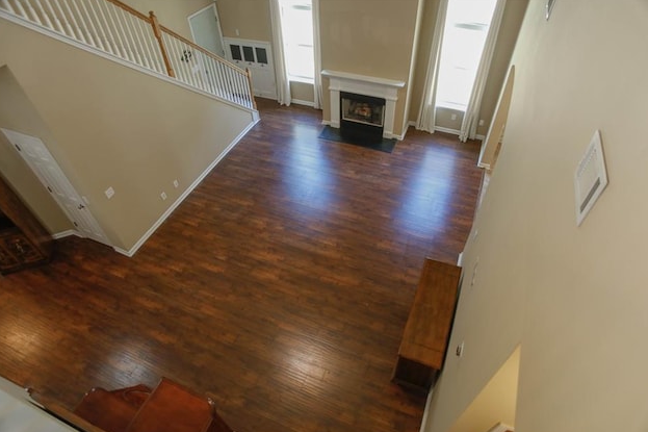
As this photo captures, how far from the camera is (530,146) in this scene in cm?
212

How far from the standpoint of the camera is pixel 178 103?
222 inches

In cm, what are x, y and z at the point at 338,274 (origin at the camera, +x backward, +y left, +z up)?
(-504, -21, -84)

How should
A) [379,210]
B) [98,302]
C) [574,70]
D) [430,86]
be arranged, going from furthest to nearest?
[430,86]
[379,210]
[98,302]
[574,70]

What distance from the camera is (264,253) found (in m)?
5.34

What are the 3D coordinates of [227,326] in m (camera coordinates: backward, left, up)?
(-4.52, 1.26, -1.43)

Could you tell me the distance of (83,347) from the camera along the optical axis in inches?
171

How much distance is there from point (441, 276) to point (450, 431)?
5.92ft

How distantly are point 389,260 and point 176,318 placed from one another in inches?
121

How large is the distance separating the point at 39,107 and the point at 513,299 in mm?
4740

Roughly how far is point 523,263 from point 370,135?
6341 mm

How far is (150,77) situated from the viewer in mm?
4958

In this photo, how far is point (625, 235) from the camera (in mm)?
787

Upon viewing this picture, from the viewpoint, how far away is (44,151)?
4.30 meters

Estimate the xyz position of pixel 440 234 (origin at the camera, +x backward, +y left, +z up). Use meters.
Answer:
(-5.49, -1.84, -0.29)

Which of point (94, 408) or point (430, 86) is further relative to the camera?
point (430, 86)

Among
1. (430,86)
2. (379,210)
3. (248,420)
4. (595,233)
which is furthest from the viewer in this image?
(430,86)

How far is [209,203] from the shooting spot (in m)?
6.17

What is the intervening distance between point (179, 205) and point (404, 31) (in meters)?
4.96

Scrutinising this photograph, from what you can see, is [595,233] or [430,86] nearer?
[595,233]

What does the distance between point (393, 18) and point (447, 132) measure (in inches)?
108

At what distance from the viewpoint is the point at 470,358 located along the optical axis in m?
2.19

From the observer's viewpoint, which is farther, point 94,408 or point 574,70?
point 94,408
